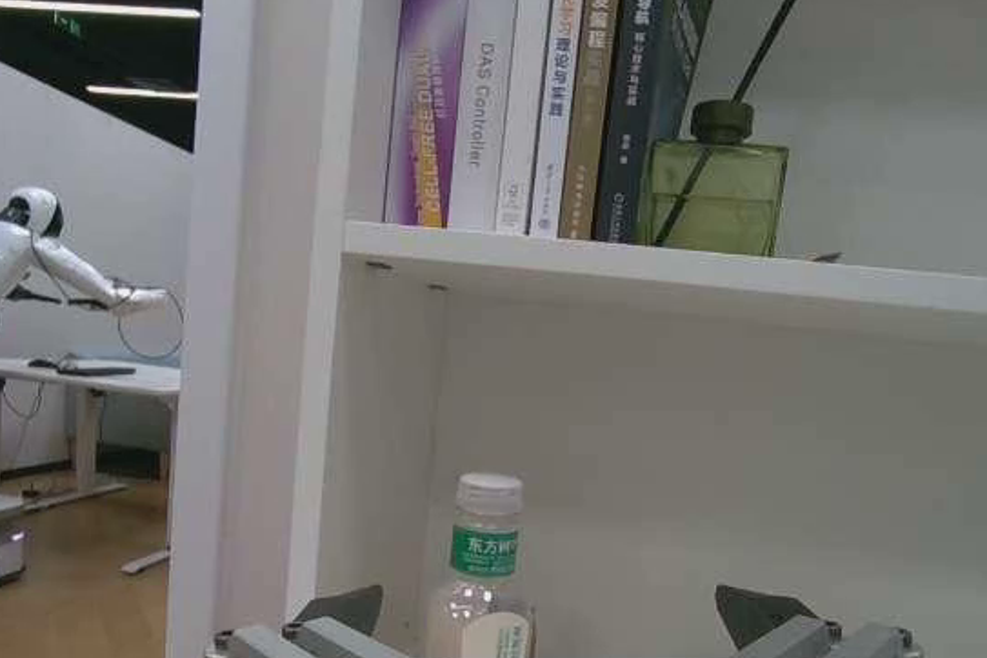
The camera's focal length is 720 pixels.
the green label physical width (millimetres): 26
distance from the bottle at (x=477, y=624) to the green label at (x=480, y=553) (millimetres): 41
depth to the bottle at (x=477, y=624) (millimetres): 418
